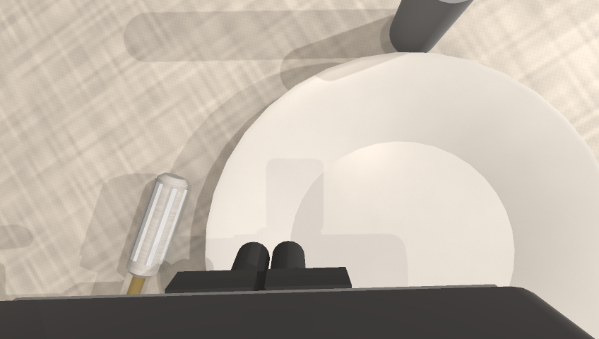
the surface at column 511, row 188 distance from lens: 19.7 cm
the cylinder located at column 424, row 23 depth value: 16.2 cm
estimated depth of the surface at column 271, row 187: 20.6 cm
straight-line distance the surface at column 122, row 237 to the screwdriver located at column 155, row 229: 3.8 cm
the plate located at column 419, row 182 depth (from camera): 20.4 cm
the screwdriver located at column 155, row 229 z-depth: 20.4 cm
